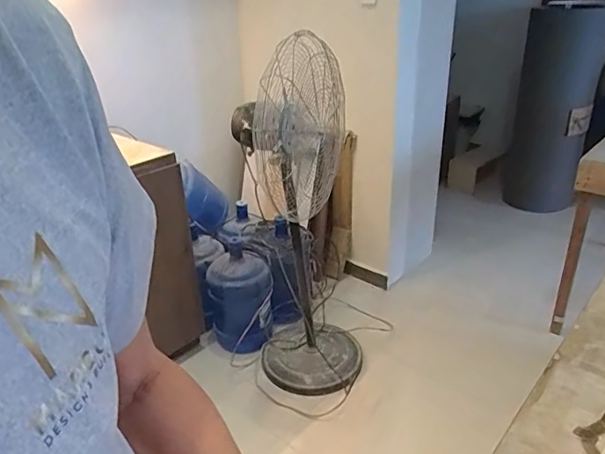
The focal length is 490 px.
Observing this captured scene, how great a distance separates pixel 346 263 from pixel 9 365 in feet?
8.358

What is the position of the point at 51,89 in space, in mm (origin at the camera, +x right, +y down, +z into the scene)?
(-125, -68, 245)

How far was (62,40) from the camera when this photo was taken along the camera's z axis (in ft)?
0.849

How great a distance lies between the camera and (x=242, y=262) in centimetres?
210.6

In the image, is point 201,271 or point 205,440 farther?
point 201,271

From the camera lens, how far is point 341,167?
8.063 feet

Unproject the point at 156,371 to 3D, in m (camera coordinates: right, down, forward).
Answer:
(-0.121, 0.120, 0.409)

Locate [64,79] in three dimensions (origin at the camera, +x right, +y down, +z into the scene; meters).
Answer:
(-0.123, -0.076, 0.254)

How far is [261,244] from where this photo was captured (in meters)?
2.204

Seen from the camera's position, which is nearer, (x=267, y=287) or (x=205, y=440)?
(x=205, y=440)

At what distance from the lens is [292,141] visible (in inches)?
60.56

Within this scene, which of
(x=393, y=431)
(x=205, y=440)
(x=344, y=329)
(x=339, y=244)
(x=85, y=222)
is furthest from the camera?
(x=339, y=244)

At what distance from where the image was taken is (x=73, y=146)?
9.85 inches

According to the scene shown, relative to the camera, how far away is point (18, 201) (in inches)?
8.49

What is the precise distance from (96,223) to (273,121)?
1.242m

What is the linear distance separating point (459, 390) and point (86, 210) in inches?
84.01

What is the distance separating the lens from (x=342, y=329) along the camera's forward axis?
229.6 cm

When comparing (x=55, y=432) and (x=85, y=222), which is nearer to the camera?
(x=55, y=432)

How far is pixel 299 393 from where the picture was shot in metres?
1.932

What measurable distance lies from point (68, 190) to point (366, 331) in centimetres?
212.8

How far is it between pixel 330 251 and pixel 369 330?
578 millimetres

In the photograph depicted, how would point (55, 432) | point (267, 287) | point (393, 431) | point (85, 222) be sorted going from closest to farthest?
point (55, 432) < point (85, 222) < point (393, 431) < point (267, 287)

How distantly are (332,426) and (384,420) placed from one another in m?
0.214
